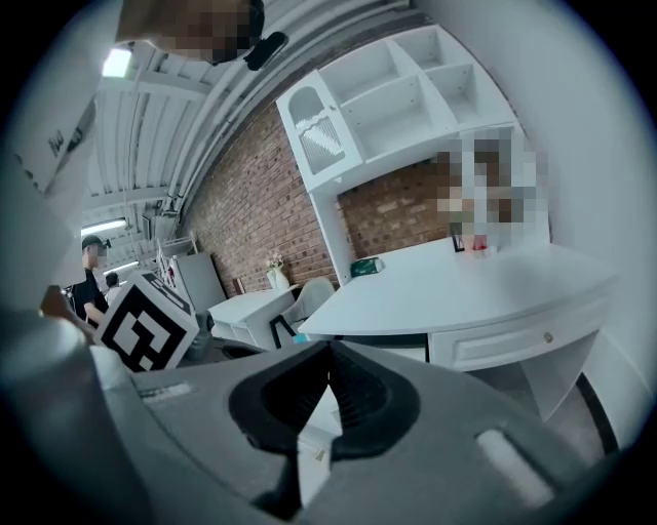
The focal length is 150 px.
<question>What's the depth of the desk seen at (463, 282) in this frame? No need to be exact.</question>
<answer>~39 centimetres.</answer>
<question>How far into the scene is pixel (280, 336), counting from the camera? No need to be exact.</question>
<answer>~102 centimetres.</answer>
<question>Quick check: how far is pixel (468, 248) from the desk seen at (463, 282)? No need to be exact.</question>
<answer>~34 centimetres.</answer>
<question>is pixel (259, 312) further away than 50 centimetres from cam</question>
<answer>Yep.</answer>
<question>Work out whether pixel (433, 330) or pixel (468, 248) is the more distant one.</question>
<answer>Pixel (468, 248).</answer>
